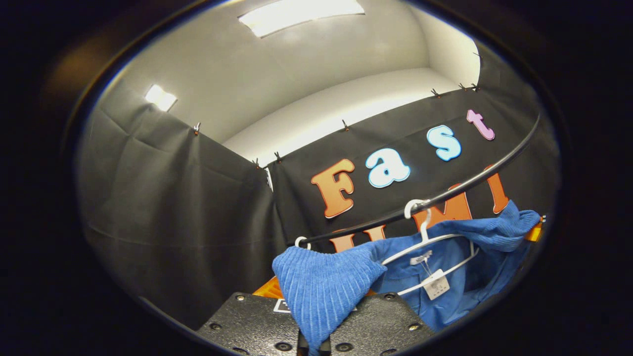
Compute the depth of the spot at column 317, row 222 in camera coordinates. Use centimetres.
82.0 cm
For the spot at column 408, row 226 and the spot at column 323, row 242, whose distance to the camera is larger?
The spot at column 323, row 242
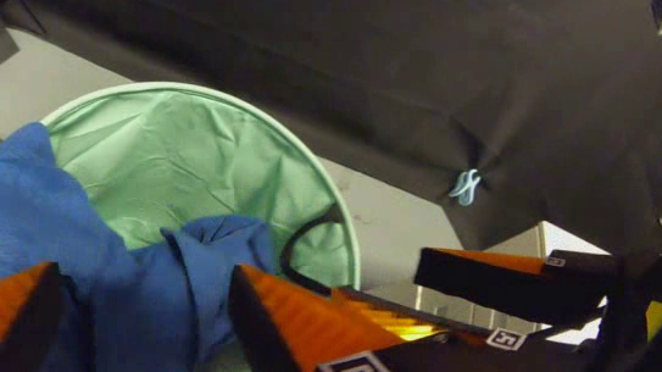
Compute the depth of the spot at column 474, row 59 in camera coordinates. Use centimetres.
80.9 cm
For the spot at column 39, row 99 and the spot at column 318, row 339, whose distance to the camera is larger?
The spot at column 39, row 99
